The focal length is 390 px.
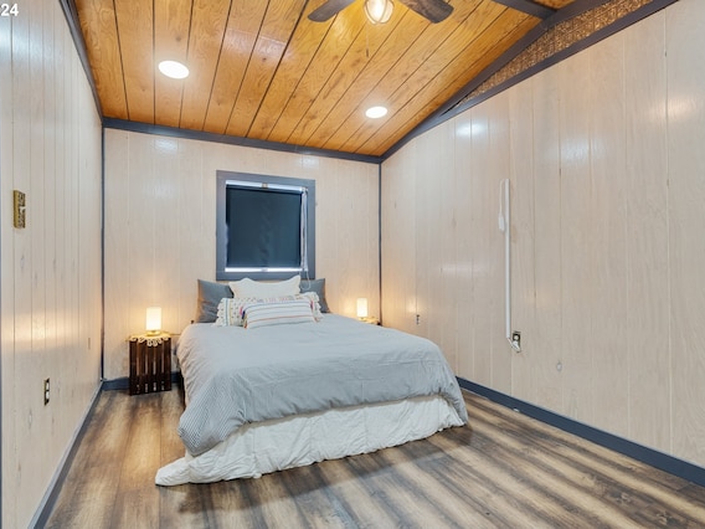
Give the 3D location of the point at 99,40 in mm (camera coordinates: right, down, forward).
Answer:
(-1607, -1427, 2485)

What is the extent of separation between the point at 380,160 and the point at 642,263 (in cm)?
318

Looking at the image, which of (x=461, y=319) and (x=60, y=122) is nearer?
(x=60, y=122)

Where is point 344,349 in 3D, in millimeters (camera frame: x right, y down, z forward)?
(-48, 528, 2396)

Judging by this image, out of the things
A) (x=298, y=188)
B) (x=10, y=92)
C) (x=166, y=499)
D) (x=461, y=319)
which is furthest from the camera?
(x=298, y=188)

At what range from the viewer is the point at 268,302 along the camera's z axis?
3404 millimetres

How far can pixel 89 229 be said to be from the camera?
9.40 ft

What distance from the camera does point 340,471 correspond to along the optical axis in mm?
2085

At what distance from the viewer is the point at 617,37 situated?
87.6 inches

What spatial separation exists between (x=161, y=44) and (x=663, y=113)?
9.92 ft

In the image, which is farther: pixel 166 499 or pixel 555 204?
pixel 555 204

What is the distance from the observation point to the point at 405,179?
4.27 metres

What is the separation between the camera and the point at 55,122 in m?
1.85

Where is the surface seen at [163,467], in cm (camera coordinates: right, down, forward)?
(-101, 109, 208)

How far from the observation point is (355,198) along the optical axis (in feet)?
15.2

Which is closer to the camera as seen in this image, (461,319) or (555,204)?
(555,204)

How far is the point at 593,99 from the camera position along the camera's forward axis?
2358 mm

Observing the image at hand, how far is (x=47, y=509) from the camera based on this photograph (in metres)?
1.66

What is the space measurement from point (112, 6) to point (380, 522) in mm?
3036

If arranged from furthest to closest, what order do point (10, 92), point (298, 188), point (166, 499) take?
point (298, 188) → point (166, 499) → point (10, 92)

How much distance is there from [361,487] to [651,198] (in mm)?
2168

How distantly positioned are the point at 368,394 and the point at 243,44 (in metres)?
2.42

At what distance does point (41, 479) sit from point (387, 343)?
1814mm
